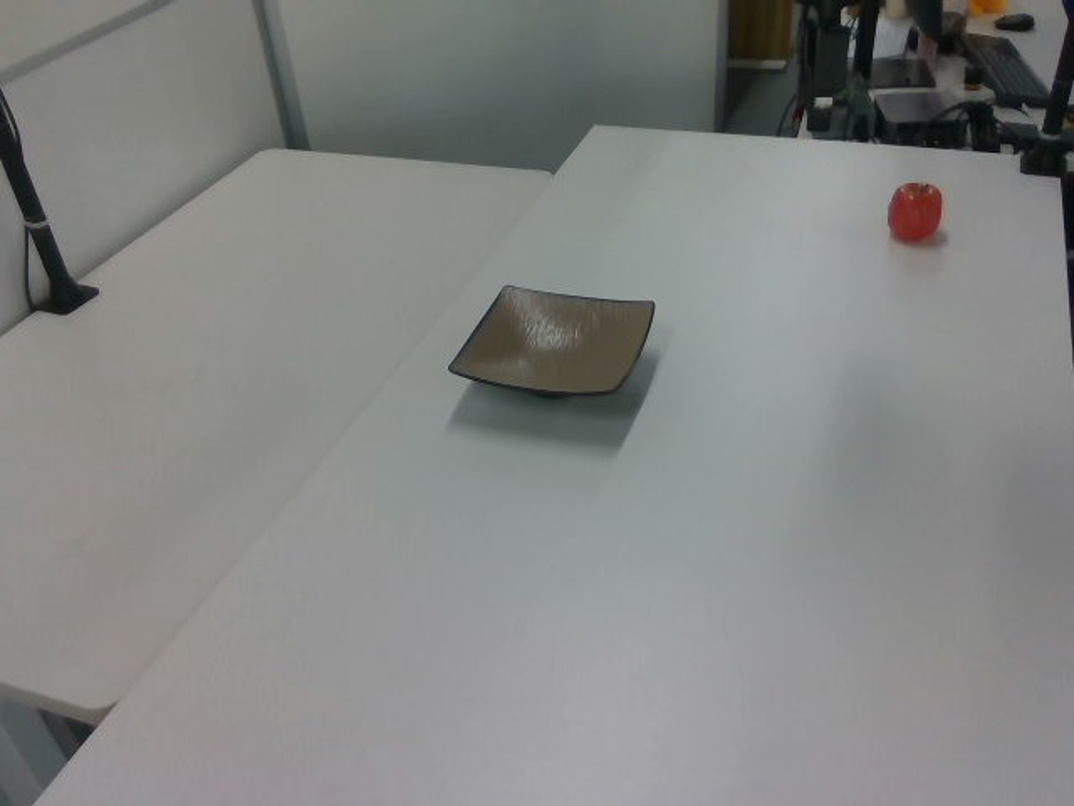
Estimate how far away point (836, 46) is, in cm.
95.7
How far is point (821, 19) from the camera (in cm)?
97.6
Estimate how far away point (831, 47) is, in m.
0.958
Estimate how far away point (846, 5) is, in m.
0.969
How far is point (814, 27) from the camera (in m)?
0.996
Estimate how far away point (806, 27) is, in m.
1.000
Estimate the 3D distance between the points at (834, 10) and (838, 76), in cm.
6.2
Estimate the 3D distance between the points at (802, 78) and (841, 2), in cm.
12.5
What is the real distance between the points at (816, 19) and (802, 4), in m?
0.022
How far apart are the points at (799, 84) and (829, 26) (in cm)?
11.4
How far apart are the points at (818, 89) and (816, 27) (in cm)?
6.5
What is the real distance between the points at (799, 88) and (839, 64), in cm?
13.0
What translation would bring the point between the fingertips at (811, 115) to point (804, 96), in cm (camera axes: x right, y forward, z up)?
0.2, 3.3, 2.9
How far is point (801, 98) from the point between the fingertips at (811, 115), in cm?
4.4
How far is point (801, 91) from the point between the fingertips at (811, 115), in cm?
4.5
